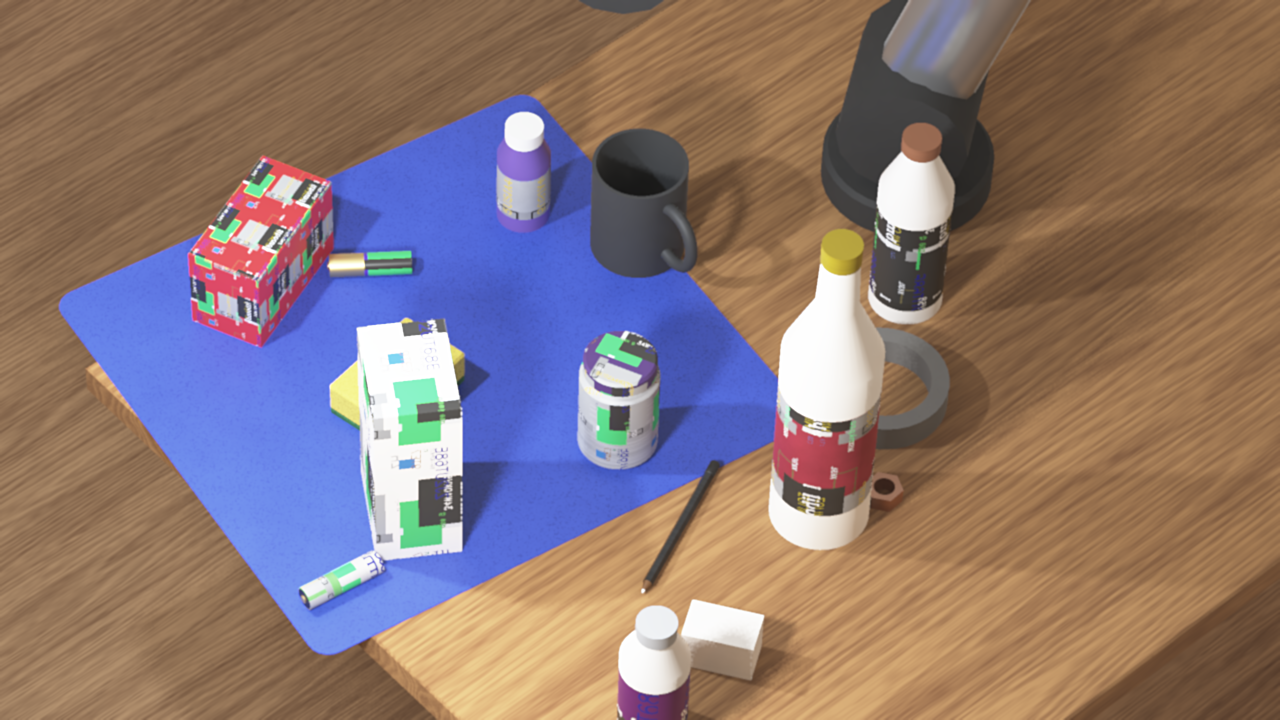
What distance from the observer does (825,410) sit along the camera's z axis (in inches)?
135.34

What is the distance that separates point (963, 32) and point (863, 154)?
15.2cm

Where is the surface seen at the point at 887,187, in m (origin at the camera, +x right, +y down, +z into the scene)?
(0.190, -0.132, 3.620)

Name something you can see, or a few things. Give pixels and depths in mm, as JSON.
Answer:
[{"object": "jar", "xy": [619, 400], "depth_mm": 3540}, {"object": "mug", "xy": [641, 205], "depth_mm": 3669}]

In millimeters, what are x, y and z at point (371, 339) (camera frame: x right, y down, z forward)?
(-197, -15, 3462)

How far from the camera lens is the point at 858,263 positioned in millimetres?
3358

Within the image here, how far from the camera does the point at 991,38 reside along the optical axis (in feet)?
11.904

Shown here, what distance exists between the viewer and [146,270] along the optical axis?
12.217 feet

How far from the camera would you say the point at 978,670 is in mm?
3490

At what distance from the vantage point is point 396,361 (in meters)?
3.448

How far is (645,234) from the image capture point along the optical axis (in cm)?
369.4

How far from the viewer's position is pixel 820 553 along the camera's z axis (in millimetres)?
3558

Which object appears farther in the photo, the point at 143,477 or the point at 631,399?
the point at 143,477

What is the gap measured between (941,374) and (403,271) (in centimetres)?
43.3

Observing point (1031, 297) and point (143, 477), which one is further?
point (143, 477)

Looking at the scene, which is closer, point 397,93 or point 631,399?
point 631,399

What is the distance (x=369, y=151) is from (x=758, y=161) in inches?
40.91

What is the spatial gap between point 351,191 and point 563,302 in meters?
0.206
